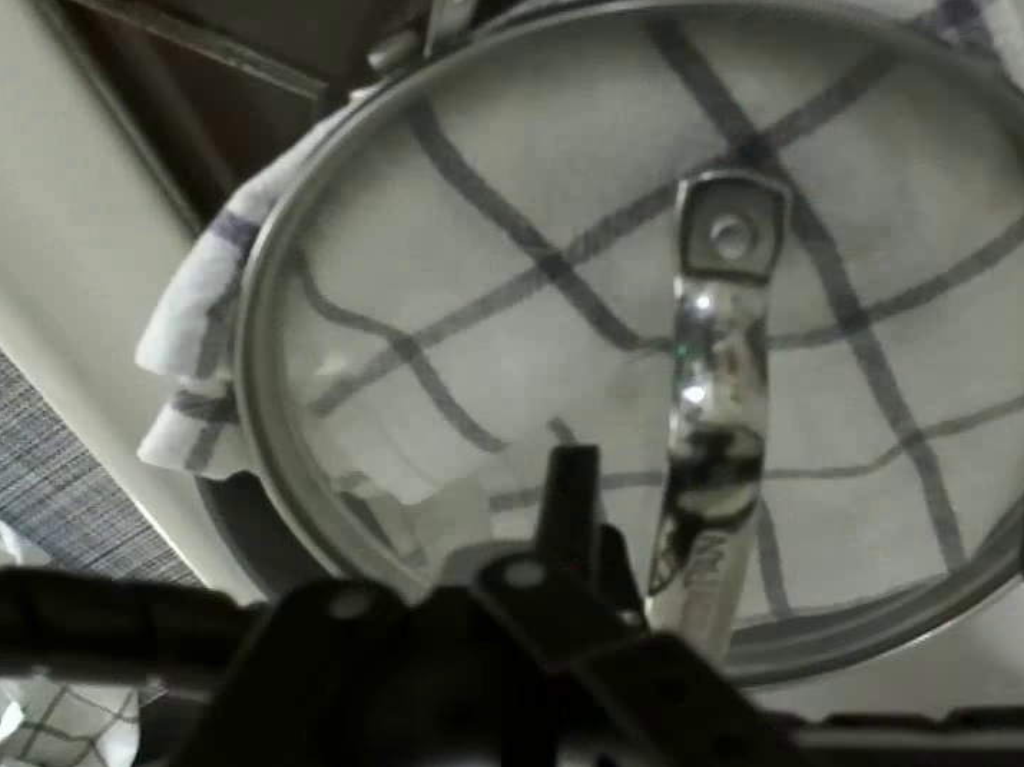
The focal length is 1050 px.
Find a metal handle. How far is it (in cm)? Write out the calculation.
Location: (721, 382)
Edges: (669, 413), (767, 420)
Size in the image = √((767 - 669)² + (420 - 413)²) = 98 px
Physical size ≈ 1.6 cm
Depth = focal length × physical size / size in the image = 1050 × 1.6 / 98 = 17.1 cm
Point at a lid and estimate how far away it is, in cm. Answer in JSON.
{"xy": [616, 296], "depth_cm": 18.3}
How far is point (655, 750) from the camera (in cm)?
8.6
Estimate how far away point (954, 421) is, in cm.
19.6
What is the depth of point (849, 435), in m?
0.198
